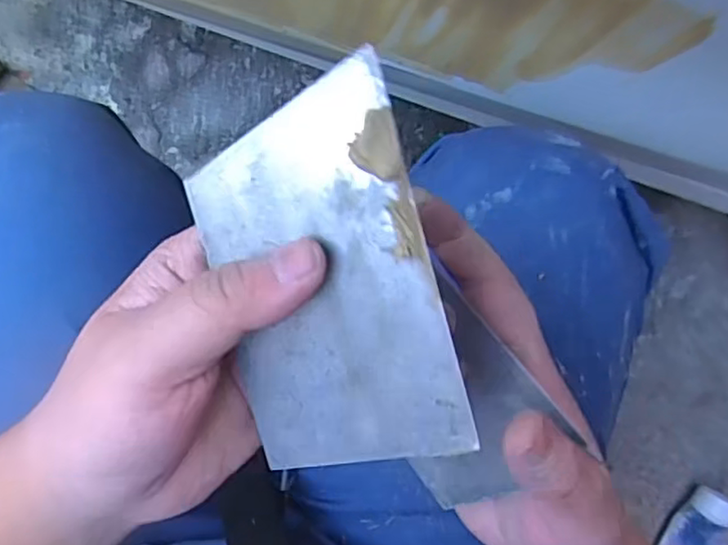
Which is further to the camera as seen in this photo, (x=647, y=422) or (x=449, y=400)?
(x=647, y=422)

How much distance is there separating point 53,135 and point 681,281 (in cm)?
72.2

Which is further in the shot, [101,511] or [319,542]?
[319,542]

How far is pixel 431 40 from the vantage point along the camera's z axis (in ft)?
1.411

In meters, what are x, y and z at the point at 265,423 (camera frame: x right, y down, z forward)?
(-0.034, 0.052, 0.221)

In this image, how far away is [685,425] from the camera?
80.5 cm

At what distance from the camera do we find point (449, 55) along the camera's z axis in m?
0.441

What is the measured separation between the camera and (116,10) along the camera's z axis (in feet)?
2.580

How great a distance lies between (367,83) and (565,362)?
219mm

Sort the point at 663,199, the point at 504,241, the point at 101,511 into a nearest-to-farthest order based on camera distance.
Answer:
the point at 101,511 < the point at 504,241 < the point at 663,199

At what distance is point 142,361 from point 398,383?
0.077 meters

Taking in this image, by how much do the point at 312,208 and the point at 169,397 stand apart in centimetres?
7.2

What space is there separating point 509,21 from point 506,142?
0.085 m

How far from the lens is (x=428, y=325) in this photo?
0.197 m

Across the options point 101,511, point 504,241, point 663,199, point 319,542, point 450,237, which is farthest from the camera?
point 663,199

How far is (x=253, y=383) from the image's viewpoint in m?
0.220

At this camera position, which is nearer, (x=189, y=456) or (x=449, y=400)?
(x=449, y=400)

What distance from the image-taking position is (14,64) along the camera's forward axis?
0.770 m

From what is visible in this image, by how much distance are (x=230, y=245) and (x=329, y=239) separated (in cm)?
3.5

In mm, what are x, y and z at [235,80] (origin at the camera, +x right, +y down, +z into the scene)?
(-157, -236, 791)

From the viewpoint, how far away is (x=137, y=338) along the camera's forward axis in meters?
0.187

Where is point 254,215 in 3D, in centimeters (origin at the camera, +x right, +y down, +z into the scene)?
(-3.5, -1.8, 20.8)

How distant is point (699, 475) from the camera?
806 millimetres
